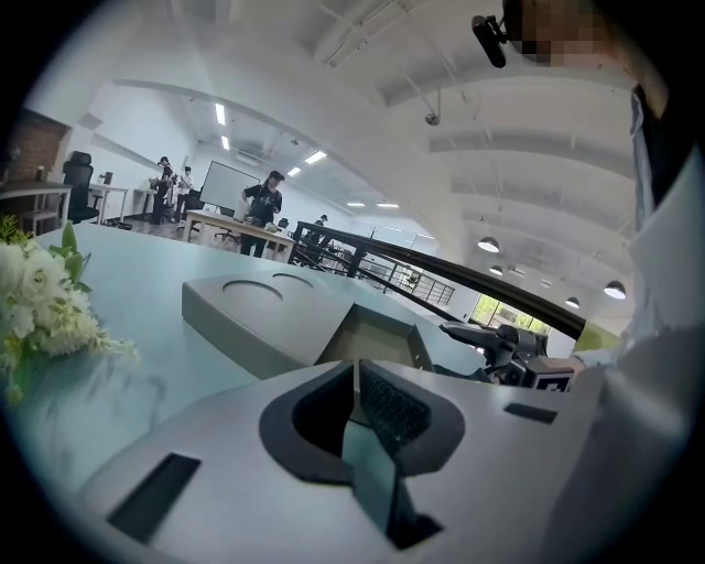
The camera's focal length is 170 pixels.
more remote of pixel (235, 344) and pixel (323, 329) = Pixel (323, 329).
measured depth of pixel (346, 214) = 5.84 m.
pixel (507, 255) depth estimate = 4.46 m.
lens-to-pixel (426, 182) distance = 3.43 m.
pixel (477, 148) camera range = 2.20 m.
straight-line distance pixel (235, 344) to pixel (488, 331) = 0.30 m.
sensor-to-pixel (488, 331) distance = 0.19 m.
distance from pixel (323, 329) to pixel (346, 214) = 6.19 m.
